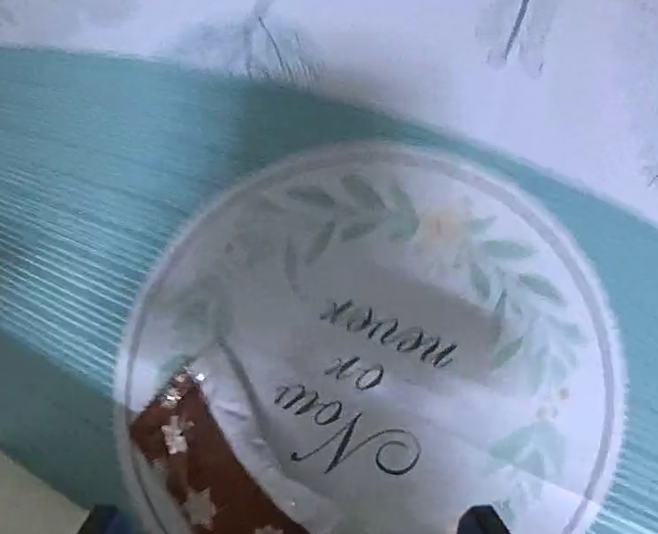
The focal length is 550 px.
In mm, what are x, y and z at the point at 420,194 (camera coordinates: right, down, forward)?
(38, -30, 220)

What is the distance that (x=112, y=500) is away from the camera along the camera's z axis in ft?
0.634

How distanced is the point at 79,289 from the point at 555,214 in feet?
0.685

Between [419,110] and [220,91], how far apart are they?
0.095 metres

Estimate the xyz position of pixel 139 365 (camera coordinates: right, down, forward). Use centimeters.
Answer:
(-7.8, 3.9, 21.1)

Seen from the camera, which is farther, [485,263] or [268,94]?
[268,94]

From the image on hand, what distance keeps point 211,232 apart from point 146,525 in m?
0.125

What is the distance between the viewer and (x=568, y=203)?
21.1cm

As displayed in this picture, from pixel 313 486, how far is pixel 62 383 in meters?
0.120

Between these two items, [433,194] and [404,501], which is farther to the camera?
[433,194]

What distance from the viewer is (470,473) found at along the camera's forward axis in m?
0.181

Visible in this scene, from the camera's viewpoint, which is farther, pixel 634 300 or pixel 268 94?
pixel 268 94

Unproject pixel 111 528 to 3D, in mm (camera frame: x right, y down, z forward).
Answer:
(-43, 50, 91)

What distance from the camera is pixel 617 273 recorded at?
199 mm

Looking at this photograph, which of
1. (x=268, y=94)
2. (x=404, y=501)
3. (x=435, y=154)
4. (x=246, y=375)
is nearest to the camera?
(x=404, y=501)

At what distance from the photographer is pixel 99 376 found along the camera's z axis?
0.212 meters

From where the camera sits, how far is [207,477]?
0.587 ft

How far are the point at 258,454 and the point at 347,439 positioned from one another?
3.3 cm

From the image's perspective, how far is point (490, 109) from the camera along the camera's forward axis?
0.230 meters

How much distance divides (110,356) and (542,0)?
28.0 centimetres

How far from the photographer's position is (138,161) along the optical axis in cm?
24.6

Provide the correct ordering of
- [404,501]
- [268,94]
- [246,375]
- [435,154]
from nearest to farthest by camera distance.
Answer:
[404,501], [246,375], [435,154], [268,94]

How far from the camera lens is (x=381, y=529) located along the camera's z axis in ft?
0.584
